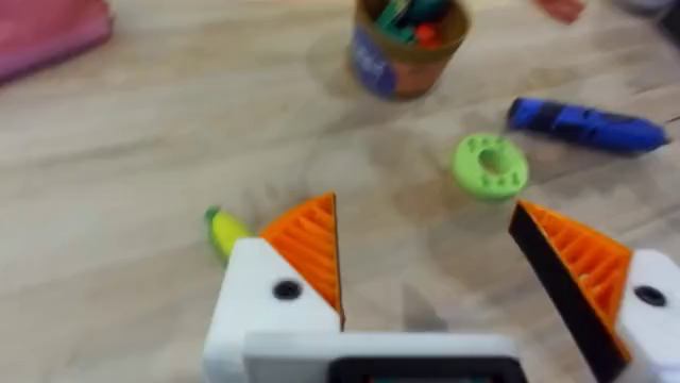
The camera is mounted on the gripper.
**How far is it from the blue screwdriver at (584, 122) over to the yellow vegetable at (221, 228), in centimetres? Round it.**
A string stretched from the blue screwdriver at (584, 122) to the yellow vegetable at (221, 228) would measure 46 centimetres.

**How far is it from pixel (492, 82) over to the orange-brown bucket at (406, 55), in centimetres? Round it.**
A string stretched from pixel (492, 82) to the orange-brown bucket at (406, 55) would measure 20 centimetres.

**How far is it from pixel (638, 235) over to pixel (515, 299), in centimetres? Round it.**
A string stretched from pixel (638, 235) to pixel (515, 299) would measure 20 centimetres.

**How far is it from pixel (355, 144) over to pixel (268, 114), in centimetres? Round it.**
A string stretched from pixel (355, 144) to pixel (268, 114) would measure 11 centimetres.

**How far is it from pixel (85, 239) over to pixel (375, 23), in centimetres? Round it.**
A string stretched from pixel (85, 239) to pixel (375, 23) would measure 42 centimetres.

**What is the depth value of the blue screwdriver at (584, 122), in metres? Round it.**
From where the picture was taken, the blue screwdriver at (584, 122) is about 0.49 metres away.

